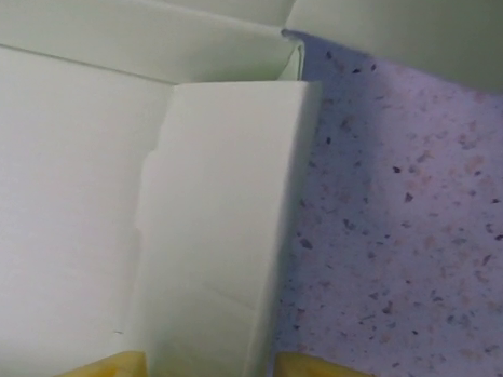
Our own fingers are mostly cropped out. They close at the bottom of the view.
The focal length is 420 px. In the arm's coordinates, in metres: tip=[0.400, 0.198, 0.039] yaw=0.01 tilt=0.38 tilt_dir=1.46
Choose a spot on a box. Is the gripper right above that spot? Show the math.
Box: pixel (85, 129)
Where the gripper would land: (209, 372)
Offset right in the image ~ -0.031 m
Offset up in the image ~ 0.056 m
Image right, in the arm's axes = (cos(yaw), sin(yaw)) = (cos(0.01), sin(0.01)) = (1.000, 0.010)
Image up, in the arm's axes = (-sin(yaw), cos(yaw)) = (-0.010, 1.000)
Move = offset right * image right + offset up * image up = -0.031 * (1.000, 0.010) + 0.056 * (-0.010, 1.000) = (-0.032, 0.056) m
New position = tip + move = (0.400, 0.198) + (-0.032, 0.056) = (0.368, 0.254) m
Length of the move = sqrt((-0.032)**2 + 0.056**2) = 0.064 m
Lined up (within 0.02 m)? 0.064 >= 0.02, so no
